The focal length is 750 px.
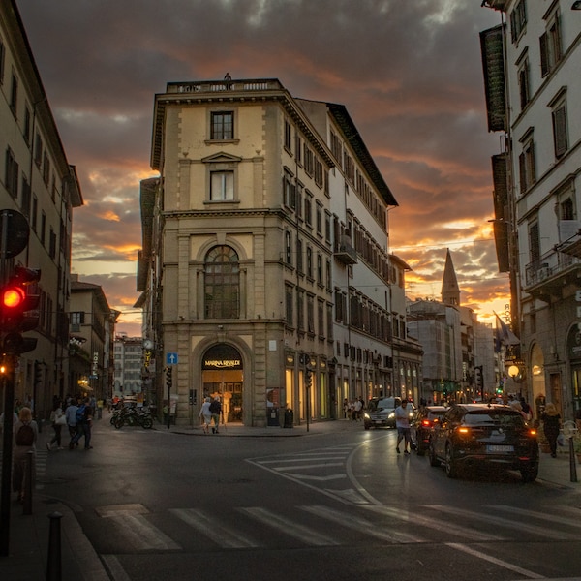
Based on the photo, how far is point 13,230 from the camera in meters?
8.81

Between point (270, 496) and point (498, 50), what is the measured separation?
97.5ft

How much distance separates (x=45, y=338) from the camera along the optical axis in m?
45.6

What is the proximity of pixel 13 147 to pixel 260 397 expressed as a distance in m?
17.8

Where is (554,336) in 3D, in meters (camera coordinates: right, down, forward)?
(9.55, 1.67, 27.05)

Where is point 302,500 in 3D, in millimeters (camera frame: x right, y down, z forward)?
(215, 3721, 13258)

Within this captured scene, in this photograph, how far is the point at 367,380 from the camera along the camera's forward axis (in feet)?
220

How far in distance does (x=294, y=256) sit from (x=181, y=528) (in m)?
35.6

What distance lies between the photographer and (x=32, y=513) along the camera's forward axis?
11.5 meters

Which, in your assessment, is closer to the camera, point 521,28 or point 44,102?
point 521,28

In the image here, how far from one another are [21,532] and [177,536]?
2.10 metres

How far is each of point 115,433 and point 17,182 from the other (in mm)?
12722

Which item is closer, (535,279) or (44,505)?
(44,505)

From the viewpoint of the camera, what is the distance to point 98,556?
28.1ft

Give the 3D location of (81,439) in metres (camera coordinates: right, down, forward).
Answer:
(-8.83, 6.29, 31.62)

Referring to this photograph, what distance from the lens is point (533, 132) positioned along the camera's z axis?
1147 inches

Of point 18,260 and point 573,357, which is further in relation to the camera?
point 18,260

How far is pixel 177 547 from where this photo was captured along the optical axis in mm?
9078

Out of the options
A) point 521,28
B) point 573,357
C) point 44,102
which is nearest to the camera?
point 573,357

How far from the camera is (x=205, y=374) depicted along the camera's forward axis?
1624 inches

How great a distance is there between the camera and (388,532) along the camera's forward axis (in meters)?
9.98

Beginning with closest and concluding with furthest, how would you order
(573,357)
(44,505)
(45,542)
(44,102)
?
(45,542)
(44,505)
(573,357)
(44,102)

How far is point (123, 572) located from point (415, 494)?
7539 mm
